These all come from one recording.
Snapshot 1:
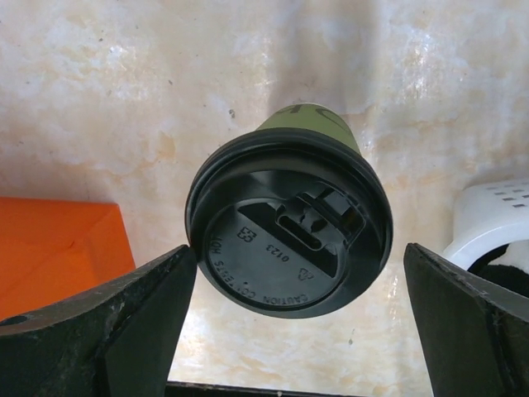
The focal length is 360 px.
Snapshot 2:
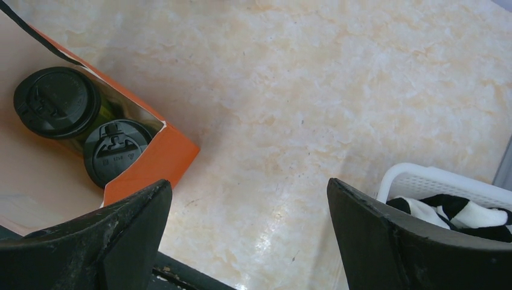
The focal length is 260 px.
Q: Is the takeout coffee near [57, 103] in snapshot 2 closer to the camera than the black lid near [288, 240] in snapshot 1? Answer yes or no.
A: no
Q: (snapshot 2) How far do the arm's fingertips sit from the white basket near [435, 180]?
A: approx. 13.5 inches
